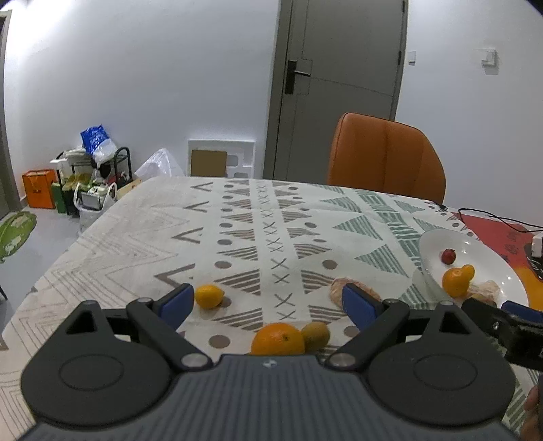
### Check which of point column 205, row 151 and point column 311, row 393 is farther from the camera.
point column 205, row 151

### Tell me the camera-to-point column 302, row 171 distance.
approx. 1.74 m

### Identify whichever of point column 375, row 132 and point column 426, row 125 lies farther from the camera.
point column 426, row 125

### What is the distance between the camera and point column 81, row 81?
approx. 1.26 m

